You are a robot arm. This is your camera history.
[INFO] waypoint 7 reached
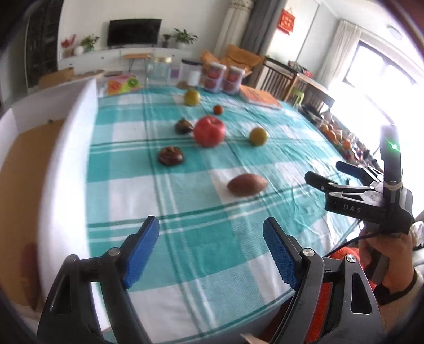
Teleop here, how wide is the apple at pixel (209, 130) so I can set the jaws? 2.6 inches
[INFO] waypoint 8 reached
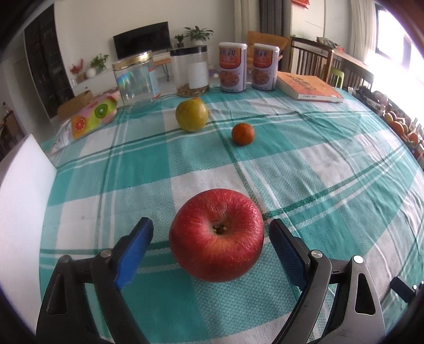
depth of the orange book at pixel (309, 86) 13.3 inches
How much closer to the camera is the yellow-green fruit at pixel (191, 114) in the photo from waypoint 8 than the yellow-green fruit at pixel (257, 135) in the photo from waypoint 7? 6.4 inches
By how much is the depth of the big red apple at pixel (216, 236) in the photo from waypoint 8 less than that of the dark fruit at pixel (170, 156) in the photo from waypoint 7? 7.2 inches
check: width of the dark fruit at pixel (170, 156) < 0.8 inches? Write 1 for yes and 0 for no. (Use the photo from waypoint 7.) 0
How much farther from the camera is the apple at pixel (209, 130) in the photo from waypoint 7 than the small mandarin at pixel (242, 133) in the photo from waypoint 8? 4.2 inches
